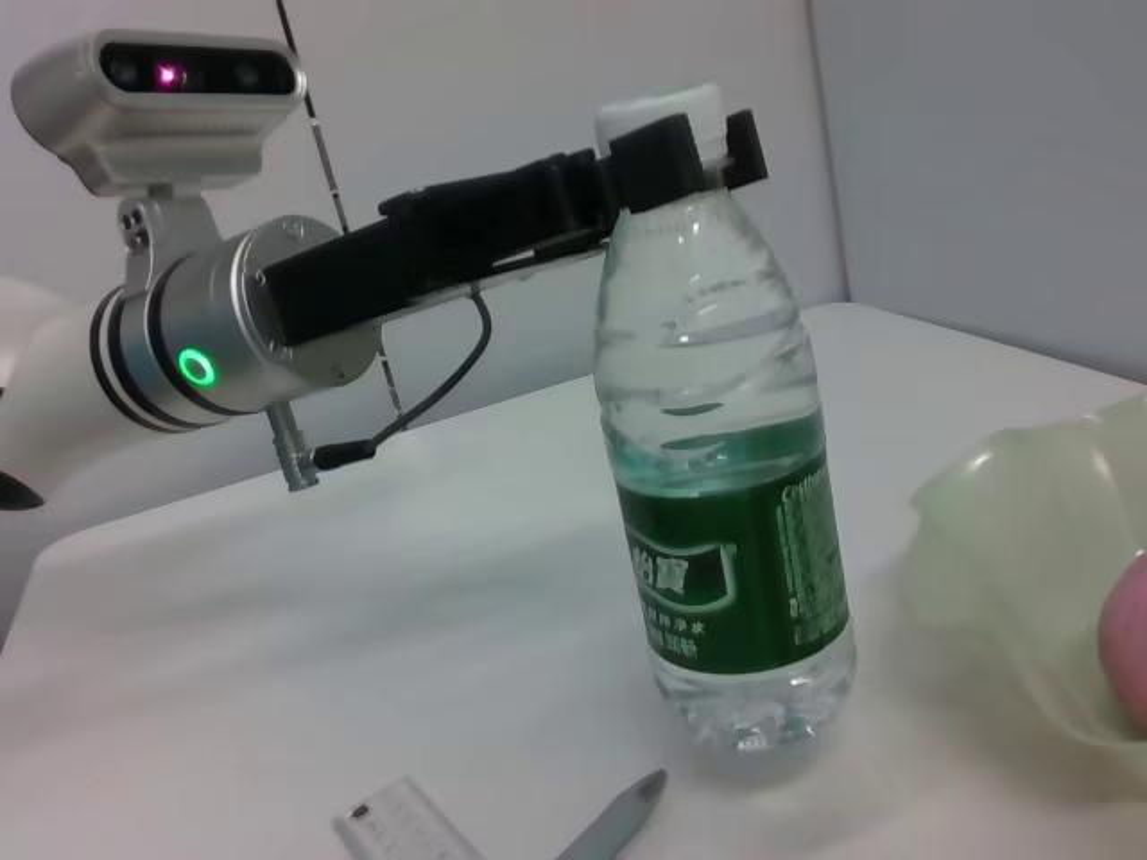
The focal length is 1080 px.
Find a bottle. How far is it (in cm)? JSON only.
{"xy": [703, 368], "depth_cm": 27.6}
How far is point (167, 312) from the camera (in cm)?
34.2
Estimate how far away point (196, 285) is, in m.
0.34
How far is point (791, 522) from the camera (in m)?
0.29
